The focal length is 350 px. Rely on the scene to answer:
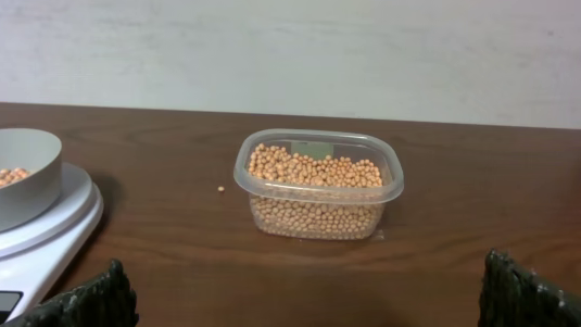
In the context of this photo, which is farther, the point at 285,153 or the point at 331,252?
the point at 285,153

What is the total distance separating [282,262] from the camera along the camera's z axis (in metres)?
0.32

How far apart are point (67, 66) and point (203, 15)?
0.24 metres

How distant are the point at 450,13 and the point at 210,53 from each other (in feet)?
1.24

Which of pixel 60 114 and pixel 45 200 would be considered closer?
pixel 45 200

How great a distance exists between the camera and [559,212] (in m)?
0.40

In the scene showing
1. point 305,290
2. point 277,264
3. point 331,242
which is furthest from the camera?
point 331,242

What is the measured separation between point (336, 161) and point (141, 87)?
38.2 centimetres

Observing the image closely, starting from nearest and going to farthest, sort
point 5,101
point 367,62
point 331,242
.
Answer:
point 331,242 < point 367,62 < point 5,101

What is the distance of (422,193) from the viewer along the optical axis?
424mm

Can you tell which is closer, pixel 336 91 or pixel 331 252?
pixel 331 252

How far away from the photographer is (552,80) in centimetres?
58.5

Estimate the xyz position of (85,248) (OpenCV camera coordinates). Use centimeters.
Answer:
(-19.2, 7.9, 33.1)

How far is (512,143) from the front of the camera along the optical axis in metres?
0.56

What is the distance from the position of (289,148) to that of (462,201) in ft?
0.71

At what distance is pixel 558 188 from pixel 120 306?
0.53 meters

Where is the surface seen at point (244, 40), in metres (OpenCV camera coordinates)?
(-0.071, -0.192, 0.556)

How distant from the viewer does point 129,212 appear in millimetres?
379

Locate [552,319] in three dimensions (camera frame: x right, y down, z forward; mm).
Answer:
(50, 30, 64)

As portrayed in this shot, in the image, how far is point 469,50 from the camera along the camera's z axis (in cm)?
56.1

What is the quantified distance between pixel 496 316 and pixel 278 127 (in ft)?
1.66

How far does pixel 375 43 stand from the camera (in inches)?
21.96

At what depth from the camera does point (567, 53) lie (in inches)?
22.20
